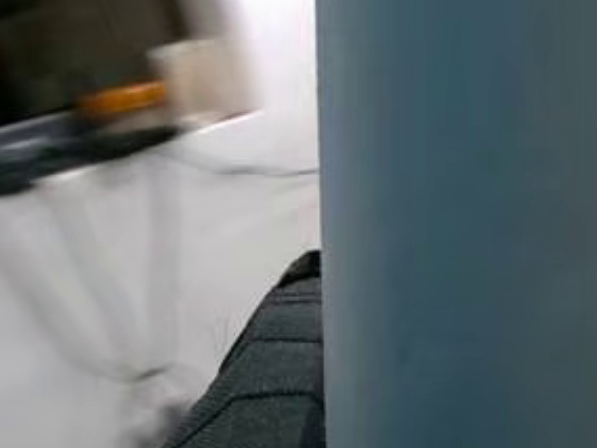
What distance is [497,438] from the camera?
5.4 cm

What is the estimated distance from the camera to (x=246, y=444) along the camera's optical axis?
67mm

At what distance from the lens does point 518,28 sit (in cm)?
5.2

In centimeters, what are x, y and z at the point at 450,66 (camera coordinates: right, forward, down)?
(1.0, 5.4, -1.0)

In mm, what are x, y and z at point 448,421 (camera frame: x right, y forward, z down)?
(10, 56, 13)

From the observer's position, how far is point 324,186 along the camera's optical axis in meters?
0.063

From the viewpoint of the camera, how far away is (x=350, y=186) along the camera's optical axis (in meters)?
0.060

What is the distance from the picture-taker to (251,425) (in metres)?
0.068

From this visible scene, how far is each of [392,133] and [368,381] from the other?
0.017m

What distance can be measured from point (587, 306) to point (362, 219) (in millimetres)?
17

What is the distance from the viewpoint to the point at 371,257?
0.193 feet

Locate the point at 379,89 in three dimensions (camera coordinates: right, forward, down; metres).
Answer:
(0.006, 0.058, -0.009)

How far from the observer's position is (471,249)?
54 mm

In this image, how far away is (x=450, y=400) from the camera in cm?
5.5

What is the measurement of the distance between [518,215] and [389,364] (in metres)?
0.014
